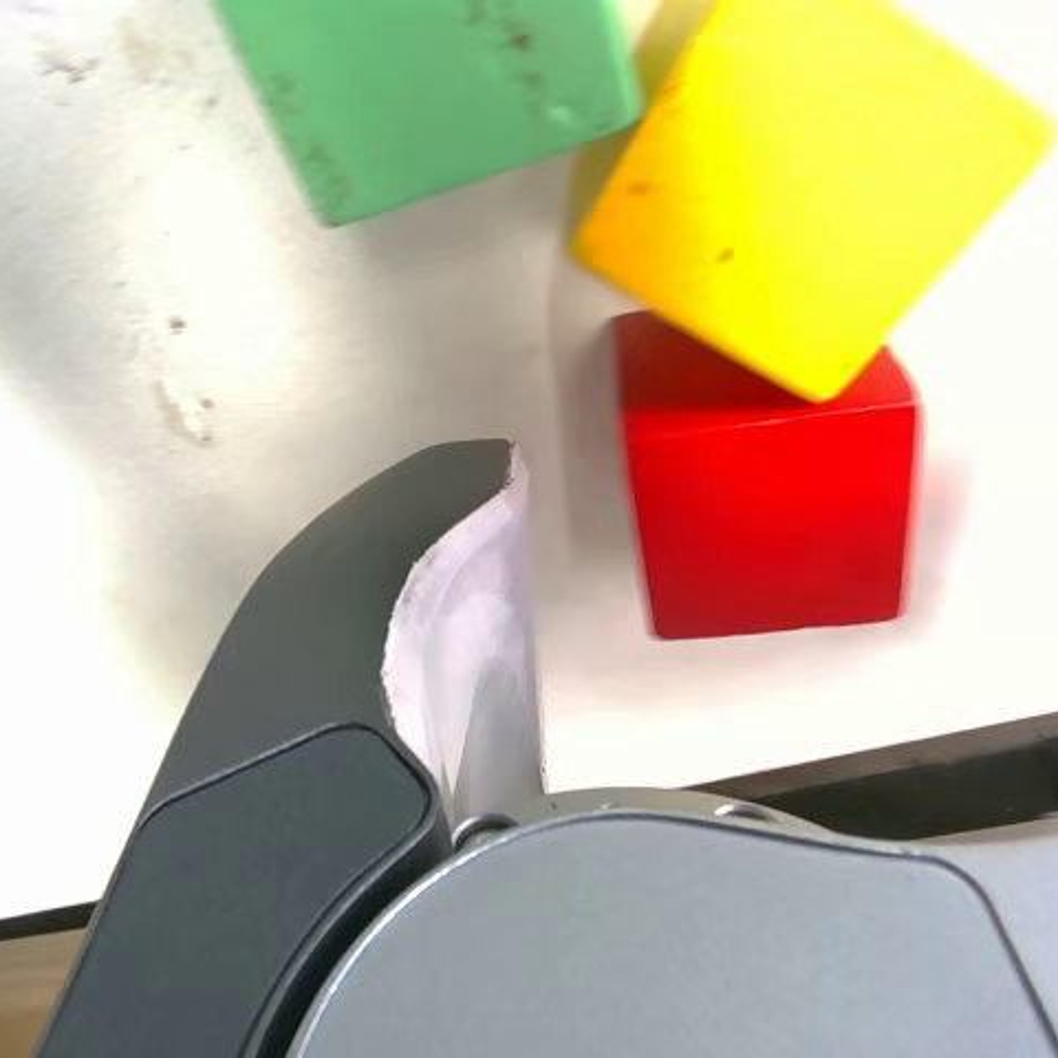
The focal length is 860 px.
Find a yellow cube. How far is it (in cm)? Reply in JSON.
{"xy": [810, 188], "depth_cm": 9.7}
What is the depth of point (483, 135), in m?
0.10
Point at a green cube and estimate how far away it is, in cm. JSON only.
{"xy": [424, 91], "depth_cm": 9.3}
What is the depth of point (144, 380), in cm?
16.4
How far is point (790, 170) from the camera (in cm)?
9.6
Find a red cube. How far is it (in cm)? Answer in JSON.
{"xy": [770, 497], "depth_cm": 12.5}
